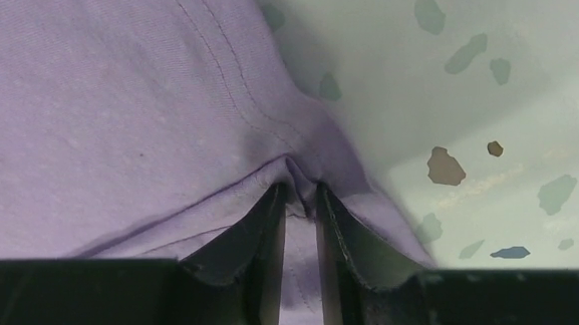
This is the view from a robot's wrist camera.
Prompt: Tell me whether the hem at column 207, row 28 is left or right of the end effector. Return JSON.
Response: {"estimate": "left"}

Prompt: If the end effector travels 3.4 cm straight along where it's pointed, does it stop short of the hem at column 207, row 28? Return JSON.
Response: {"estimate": false}

